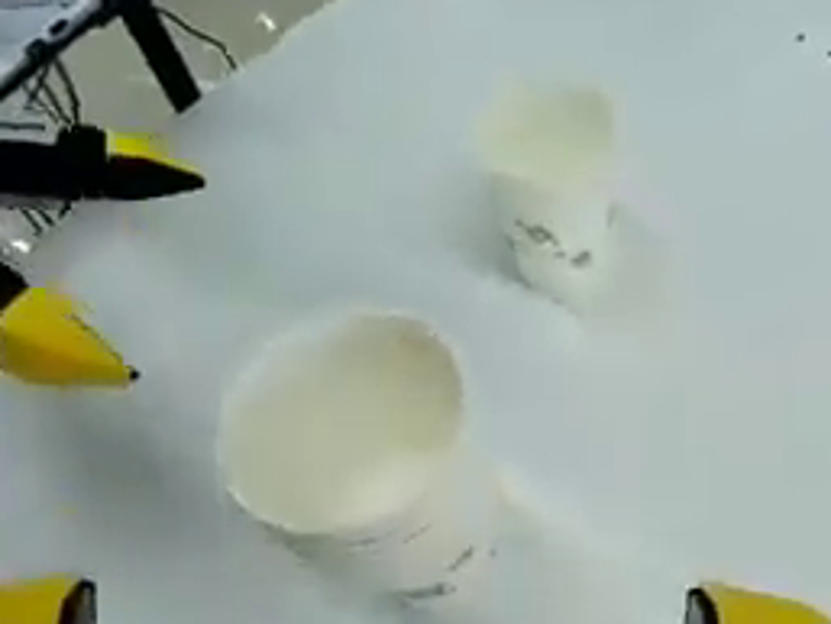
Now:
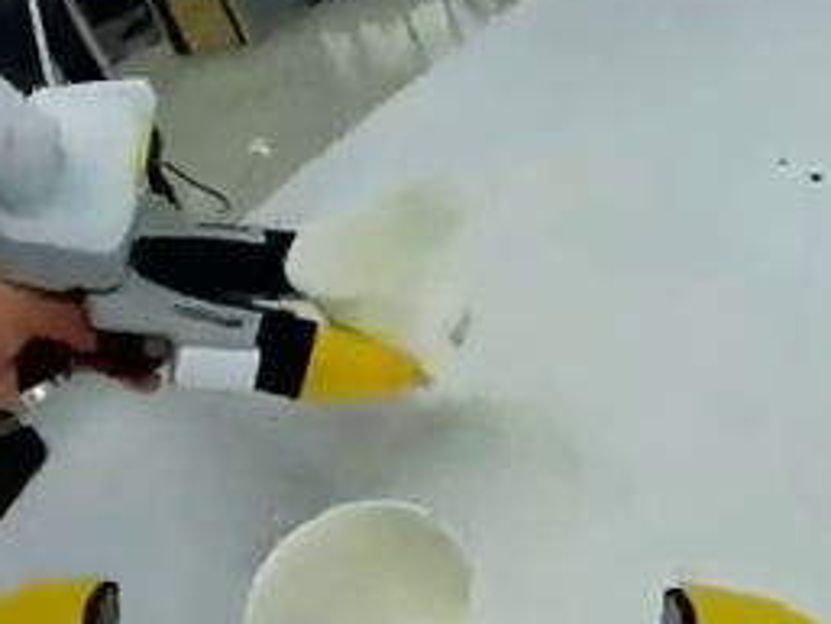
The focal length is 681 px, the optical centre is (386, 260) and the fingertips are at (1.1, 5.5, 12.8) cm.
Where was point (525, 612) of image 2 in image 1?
[520, 461]
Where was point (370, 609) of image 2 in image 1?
[352, 420]
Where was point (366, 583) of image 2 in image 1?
[351, 391]
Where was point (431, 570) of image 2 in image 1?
[422, 381]
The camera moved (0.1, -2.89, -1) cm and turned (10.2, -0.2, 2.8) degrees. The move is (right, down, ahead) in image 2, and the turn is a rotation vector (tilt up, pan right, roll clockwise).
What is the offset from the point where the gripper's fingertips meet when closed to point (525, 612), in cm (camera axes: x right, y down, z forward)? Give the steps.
In image 1: (520, 461)
Lens distortion: too large to triangulate
Estimated depth: about 26.8 cm
Right of the camera: about 6.1 cm
Down from the camera: about 15.6 cm
From the fingertips = (right, down, depth) - fingertips = (6.1, 15.6, 26.8) - (1.1, 5.5, 12.8) = (5.0, 10.1, 14.0) cm
Would closing now pinch that exact spot? no
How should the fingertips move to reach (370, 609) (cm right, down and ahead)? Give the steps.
In image 1: (352, 420)
Lens distortion: too large to triangulate
Estimated depth: about 20.3 cm
Right of the camera: about -0.5 cm
Down from the camera: about 11.5 cm
From the fingertips = (right, down, depth) - fingertips = (-0.5, 11.5, 20.3) - (1.1, 5.5, 12.8) = (-1.6, 6.0, 7.5) cm
Would closing now pinch that exact spot? no
